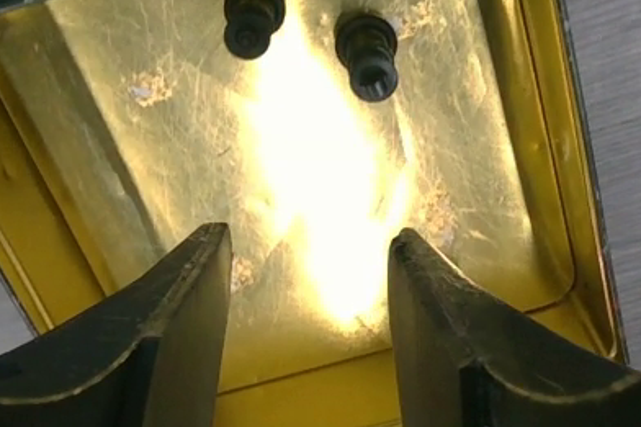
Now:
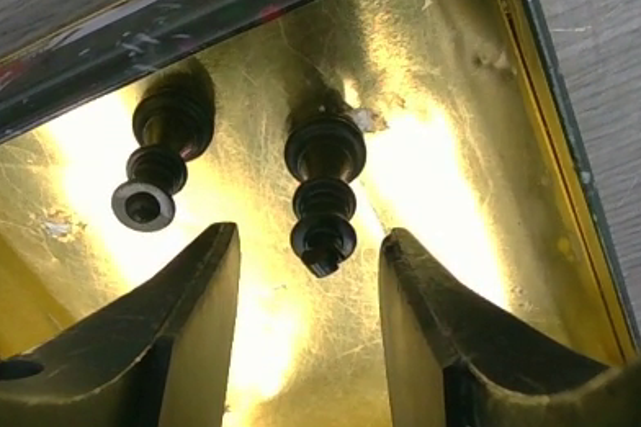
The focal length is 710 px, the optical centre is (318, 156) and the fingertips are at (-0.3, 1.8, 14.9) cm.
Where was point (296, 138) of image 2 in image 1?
[345, 28]
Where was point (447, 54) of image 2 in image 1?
out of view
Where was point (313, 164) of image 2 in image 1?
[358, 44]
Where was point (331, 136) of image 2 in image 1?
[373, 26]
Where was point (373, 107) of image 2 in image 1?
[406, 12]
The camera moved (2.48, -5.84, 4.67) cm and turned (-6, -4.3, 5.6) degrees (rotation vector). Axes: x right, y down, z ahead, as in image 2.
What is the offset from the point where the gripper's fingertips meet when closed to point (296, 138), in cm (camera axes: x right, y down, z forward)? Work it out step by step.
In image 1: (345, 28)
Lens distortion: small
Without the rotation = (345, 28) rotated by (6, 4.3, -5.6) degrees = (383, -56)
Shift in y = -56 - 138 = -194 px
Pixels from centre = -56 - 156 = -212 px
Depth = (focal length * move down - pixels from centre * move ahead) / shift = (710 * (-5.84) - (-212) * 4.67) / (-194) = (-4146.4 - (-990.04)) / (-194) = -3156.36 / (-194) = 16.3 cm
Right of the camera = (x - centre x) * depth / focal length = (296 - 318) * 16.3 / 710 = -0.5 cm
Down from the camera = (y - centre y) * depth / focal length = (138 - 156) * 16.3 / 710 = -0.4 cm
From the fingertips = (right, down, depth) - fingertips = (-0.5, -0.4, 16.3) - (-0.3, 1.8, 14.9) = (-0.2, -2.2, 1.4) cm
Between the fingers? no
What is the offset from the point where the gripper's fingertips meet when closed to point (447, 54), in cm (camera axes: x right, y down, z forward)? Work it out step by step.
In image 1: out of view, so can't triangulate
Estimated depth ~ 15.9 cm
Right of the camera = (x - centre x) * depth / focal length = (447 - 318) * 15.9 / 710 = 2.9 cm
Down from the camera = (y - centre y) * depth / focal length = (54 - 156) * 15.9 / 710 = -2.3 cm
From the fingertips = (right, down, depth) - fingertips = (2.9, -2.3, 15.9) - (-0.3, 1.8, 14.9) = (3.2, -4.1, 1.0) cm
Between the fingers? no
